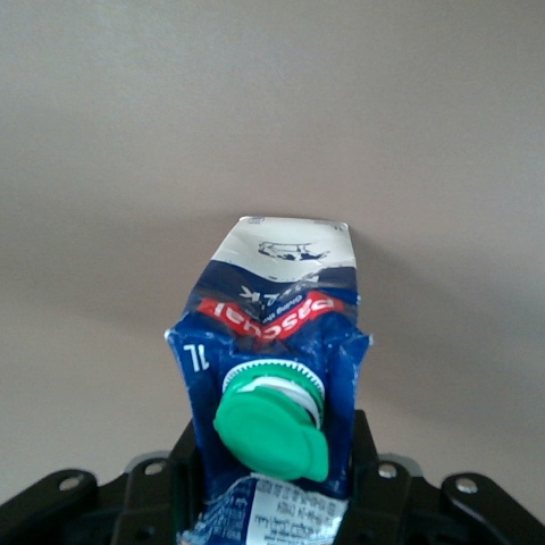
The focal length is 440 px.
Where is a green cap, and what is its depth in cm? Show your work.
Position in the image: (266, 425)
Edge pixels: (271, 360), (271, 476)
Apparent size = 476 - 360 = 116 px
Physical size ≈ 3.3 cm
Depth = focal length × physical size / apparent size = 440 × 3.3 / 116 = 12.5 cm
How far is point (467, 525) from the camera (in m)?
0.097
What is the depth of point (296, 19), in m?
0.276
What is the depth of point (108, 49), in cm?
28.5
